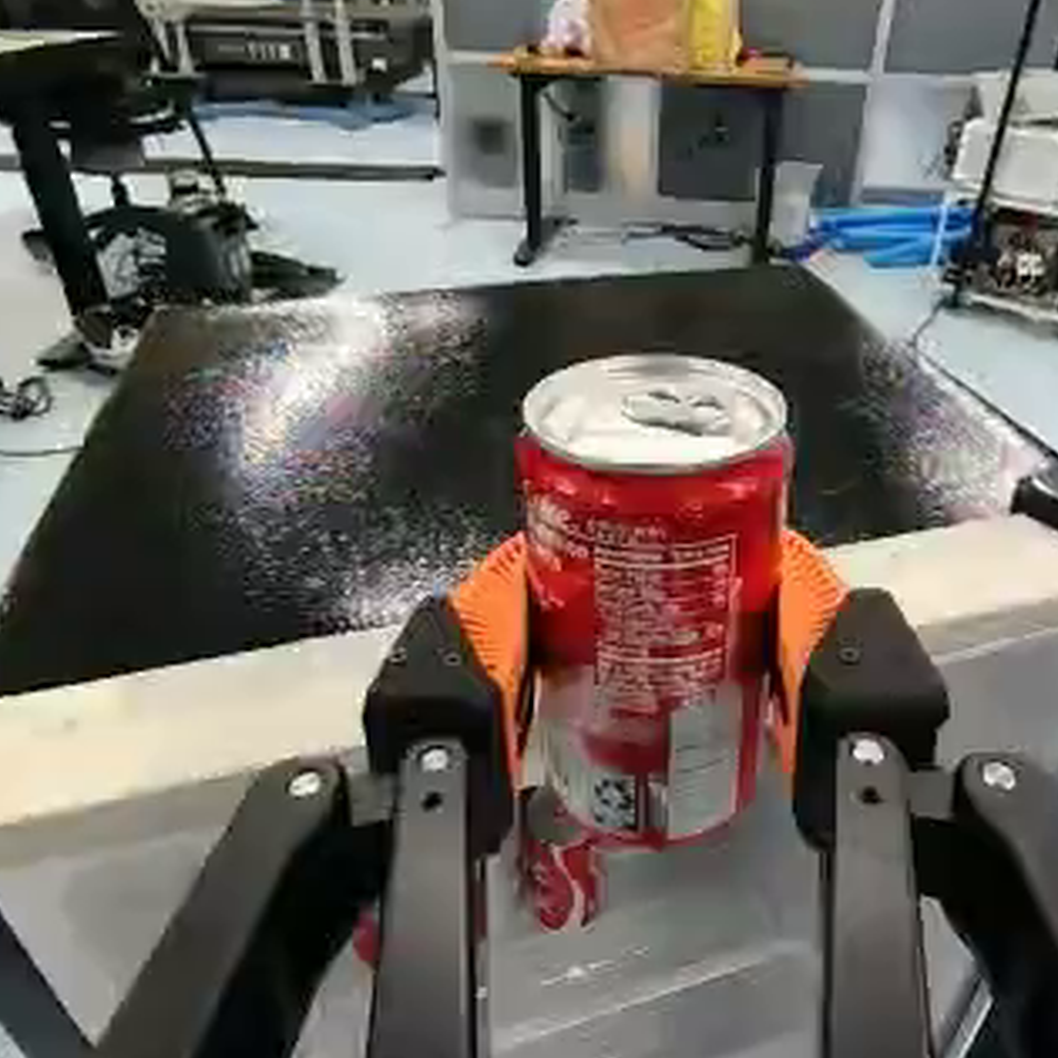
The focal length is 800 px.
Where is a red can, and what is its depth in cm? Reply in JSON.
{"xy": [656, 461], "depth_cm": 14.4}
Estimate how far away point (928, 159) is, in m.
3.223
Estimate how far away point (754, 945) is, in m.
0.570
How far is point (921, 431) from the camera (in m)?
0.423
